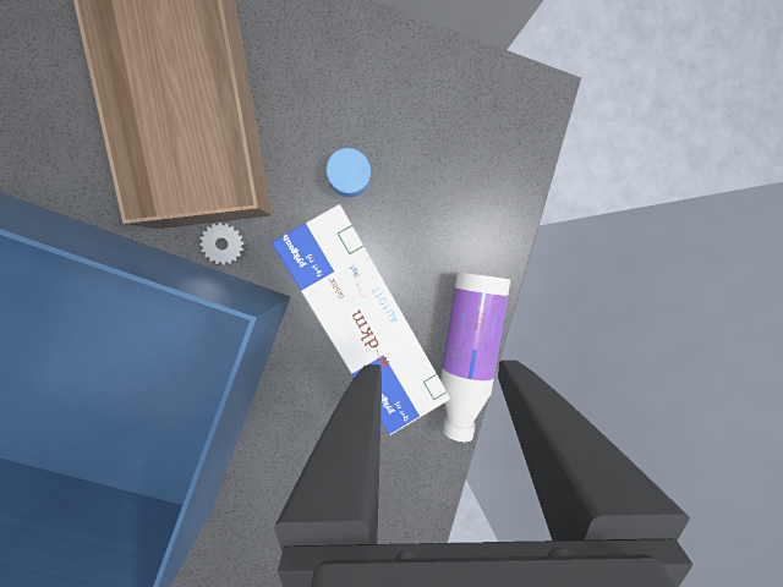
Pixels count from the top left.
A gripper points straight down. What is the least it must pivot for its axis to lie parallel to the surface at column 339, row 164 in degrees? 90
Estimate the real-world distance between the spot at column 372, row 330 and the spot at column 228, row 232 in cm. 16
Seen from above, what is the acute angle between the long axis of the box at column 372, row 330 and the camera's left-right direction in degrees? 60
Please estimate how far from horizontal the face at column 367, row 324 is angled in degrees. 0
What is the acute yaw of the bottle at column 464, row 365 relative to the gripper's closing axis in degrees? 80
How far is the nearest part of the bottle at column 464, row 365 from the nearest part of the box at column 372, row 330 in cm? 1
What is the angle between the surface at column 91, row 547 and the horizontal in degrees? 90
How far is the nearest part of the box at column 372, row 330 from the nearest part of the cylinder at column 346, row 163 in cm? 2
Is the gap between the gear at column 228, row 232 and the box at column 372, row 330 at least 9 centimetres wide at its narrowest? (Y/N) N
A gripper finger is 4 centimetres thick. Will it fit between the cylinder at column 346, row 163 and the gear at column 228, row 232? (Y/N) Y
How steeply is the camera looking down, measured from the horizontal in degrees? 81
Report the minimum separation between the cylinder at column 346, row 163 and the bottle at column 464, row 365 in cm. 12
